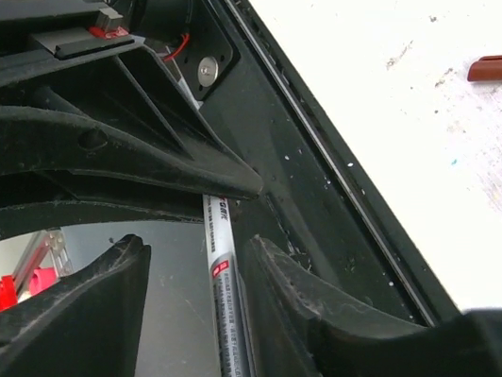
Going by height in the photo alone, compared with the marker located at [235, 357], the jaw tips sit higher.
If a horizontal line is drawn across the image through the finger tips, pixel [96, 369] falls below it.
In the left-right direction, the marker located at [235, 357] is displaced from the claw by 1 centimetre right.
